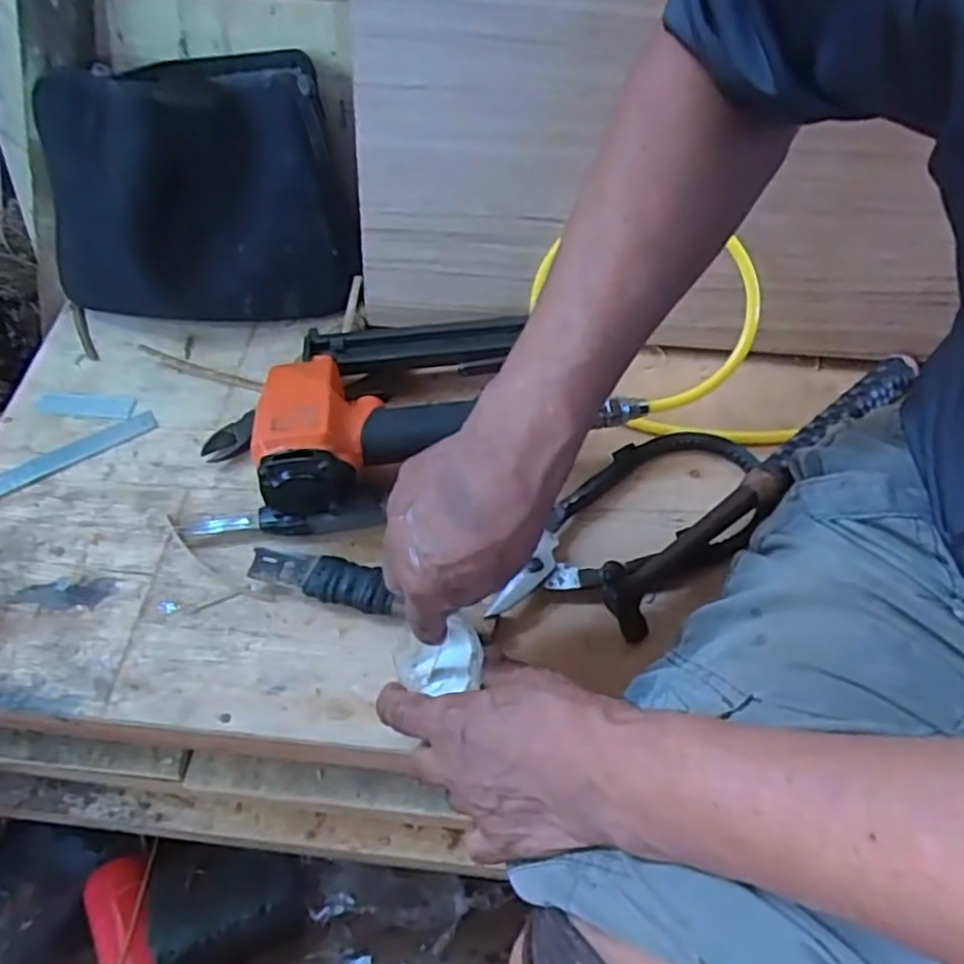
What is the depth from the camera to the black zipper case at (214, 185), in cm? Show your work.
Opposite edges: (52, 206), (350, 206)
Real size parallel to the image plane ≈ 23.1 cm
Apparent size = 350 - 52 = 298 px
Focal length ≈ 720 px
Depth = focal length * real size / apparent size = 720 * 23.1 / 298 = 55.8 cm
